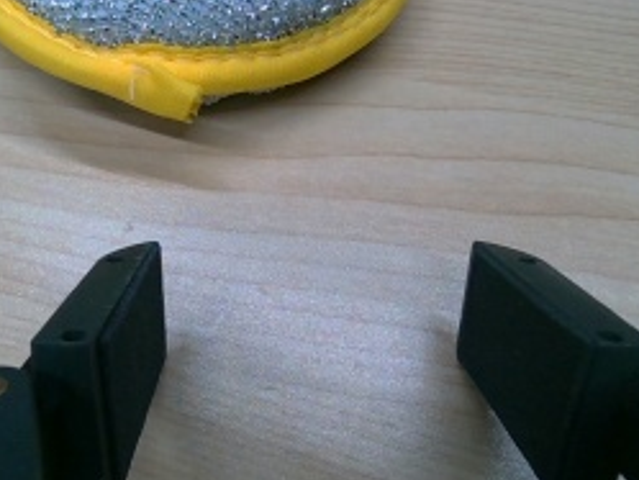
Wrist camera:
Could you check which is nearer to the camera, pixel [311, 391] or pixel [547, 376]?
pixel [547, 376]
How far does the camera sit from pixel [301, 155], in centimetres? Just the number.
13.3
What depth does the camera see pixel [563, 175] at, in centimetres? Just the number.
13.4
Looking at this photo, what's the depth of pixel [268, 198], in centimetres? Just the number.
12.6
